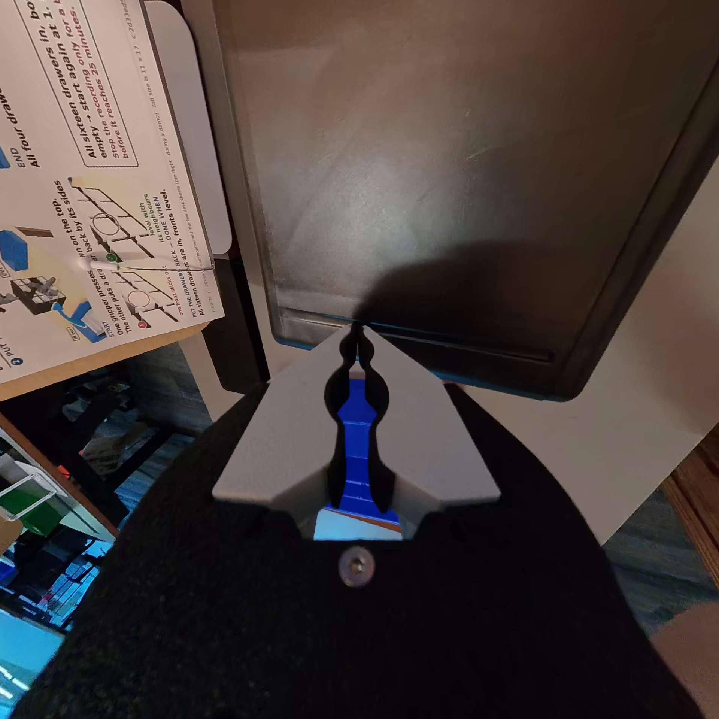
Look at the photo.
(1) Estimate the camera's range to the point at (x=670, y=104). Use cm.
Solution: Roughly 8.2 cm.
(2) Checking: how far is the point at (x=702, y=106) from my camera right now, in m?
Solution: Roughly 0.080 m.
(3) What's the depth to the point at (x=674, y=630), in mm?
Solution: Roughly 216 mm.
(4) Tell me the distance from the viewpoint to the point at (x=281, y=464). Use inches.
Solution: Roughly 2.8 in.
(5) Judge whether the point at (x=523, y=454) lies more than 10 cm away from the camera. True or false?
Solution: False.
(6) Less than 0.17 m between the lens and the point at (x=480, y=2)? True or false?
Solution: True.
